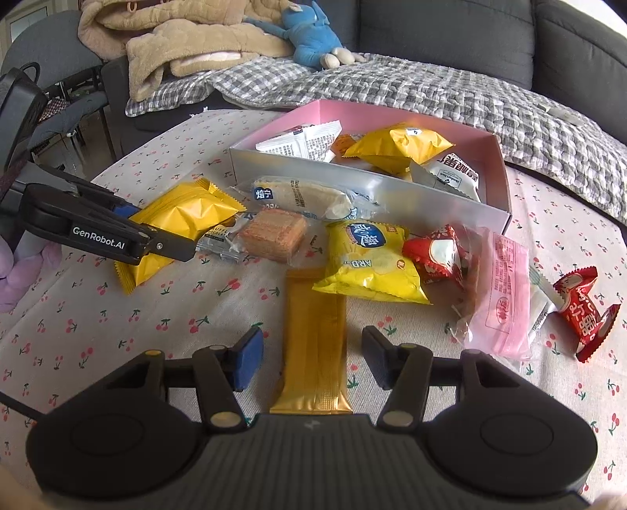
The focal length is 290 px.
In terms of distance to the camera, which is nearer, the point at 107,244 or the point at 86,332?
the point at 107,244

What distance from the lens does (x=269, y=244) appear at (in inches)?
7.92

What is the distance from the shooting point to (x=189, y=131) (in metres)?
0.45

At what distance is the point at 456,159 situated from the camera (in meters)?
0.21

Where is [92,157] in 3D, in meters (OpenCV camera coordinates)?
(-1.733, -0.864, 1.707)

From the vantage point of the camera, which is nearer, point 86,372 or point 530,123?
point 86,372

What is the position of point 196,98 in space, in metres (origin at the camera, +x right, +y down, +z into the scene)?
(-0.270, -0.394, 0.564)

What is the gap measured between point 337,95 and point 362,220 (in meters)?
0.33

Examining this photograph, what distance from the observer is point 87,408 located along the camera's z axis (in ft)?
0.16

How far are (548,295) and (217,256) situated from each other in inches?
10.34

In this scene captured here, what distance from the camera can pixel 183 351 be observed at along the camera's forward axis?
16.4cm

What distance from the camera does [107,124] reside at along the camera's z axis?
1.04m

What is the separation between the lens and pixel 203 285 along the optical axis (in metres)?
0.21

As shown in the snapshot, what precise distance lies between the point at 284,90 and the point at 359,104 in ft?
0.65

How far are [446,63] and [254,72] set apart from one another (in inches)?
21.72

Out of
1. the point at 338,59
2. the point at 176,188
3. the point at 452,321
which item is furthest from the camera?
the point at 338,59

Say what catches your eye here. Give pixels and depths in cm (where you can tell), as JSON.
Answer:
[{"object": "bread roll packet", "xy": [302, 196], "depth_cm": 22.3}, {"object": "wafer square", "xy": [272, 234], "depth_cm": 20.2}, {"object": "gold wafer bar", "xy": [316, 341], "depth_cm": 14.9}, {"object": "yellow chips packet", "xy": [368, 259], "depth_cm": 16.6}, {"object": "pink bag", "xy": [498, 290], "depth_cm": 13.7}, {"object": "red candy", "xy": [584, 310]}]

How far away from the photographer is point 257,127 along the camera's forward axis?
43.1cm
